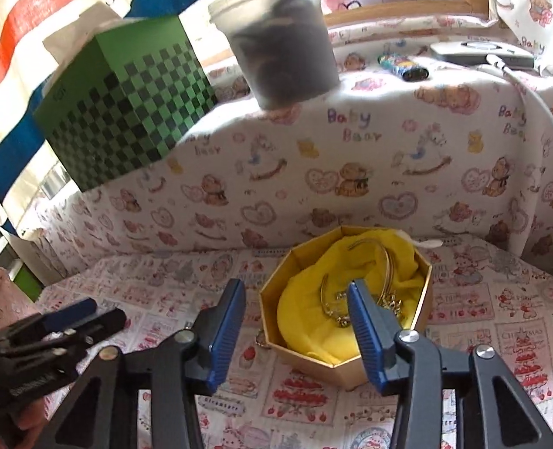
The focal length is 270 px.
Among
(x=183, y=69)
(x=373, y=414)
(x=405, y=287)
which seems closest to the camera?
(x=373, y=414)

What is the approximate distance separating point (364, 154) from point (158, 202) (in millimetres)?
232

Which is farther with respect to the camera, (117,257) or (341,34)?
(117,257)

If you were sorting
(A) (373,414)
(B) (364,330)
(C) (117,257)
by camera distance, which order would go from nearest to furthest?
(B) (364,330)
(A) (373,414)
(C) (117,257)

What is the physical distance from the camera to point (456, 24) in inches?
6.63

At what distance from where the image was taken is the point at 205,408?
0.572 ft

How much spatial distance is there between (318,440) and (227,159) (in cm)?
23.1

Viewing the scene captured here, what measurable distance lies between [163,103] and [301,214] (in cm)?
17.1

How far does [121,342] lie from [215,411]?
0.160 m

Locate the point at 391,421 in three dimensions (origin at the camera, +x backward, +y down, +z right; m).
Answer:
(-0.122, 0.125, 0.069)

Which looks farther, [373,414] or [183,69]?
[183,69]

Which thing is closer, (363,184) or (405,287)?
(405,287)

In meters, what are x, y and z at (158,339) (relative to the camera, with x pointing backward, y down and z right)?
(-0.248, 0.124, -0.128)

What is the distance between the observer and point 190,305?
0.272m

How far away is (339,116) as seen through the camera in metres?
0.172

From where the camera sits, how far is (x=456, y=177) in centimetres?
17.4

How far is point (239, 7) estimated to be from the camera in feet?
0.469

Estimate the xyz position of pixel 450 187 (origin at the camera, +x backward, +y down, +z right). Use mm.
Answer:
(-185, -30, 142)

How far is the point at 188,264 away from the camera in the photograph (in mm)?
325

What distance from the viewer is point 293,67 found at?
0.177 meters

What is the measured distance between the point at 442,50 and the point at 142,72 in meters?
0.262

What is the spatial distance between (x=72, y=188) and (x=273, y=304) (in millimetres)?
397

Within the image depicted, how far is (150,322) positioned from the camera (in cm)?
27.1
